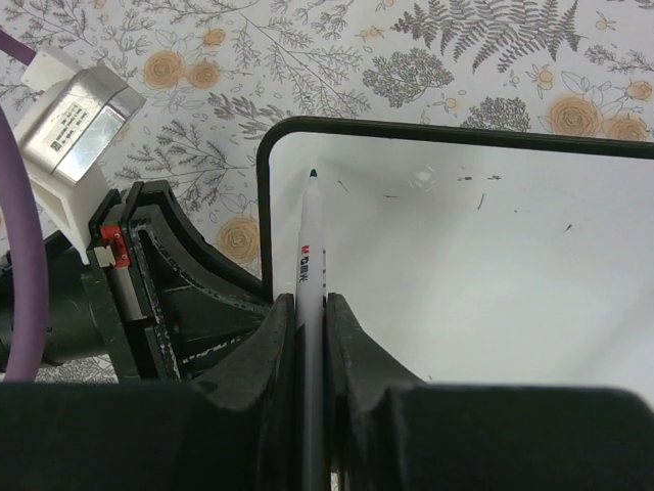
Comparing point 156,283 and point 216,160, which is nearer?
point 156,283

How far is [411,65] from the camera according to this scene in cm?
38.5

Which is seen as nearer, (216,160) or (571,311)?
(571,311)

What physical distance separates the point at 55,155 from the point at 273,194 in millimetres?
91

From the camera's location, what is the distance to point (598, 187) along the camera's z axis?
0.187m

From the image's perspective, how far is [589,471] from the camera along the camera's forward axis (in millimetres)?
36

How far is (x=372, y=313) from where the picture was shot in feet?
0.798

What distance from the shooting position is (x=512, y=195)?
19.5cm

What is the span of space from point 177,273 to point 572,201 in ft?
0.584

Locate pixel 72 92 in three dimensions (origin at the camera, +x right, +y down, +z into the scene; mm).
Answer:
(-93, -56, 158)

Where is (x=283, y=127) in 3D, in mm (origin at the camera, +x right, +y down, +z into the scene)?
(-19, -52, 194)

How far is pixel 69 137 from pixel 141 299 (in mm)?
75

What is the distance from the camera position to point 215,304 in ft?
0.717

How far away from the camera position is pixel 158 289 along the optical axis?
0.657 ft

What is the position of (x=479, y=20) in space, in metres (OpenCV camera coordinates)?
(0.133, -0.196, 0.389)

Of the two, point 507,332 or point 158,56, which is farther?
point 158,56

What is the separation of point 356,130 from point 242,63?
0.840ft

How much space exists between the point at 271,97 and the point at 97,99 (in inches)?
9.61

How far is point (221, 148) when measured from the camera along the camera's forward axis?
383 millimetres

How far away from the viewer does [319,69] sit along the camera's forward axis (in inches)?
15.42

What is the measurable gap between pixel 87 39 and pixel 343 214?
1.207 ft

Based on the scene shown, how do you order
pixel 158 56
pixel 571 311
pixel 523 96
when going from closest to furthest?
pixel 571 311, pixel 523 96, pixel 158 56

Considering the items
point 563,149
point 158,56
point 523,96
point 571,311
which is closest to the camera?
point 563,149
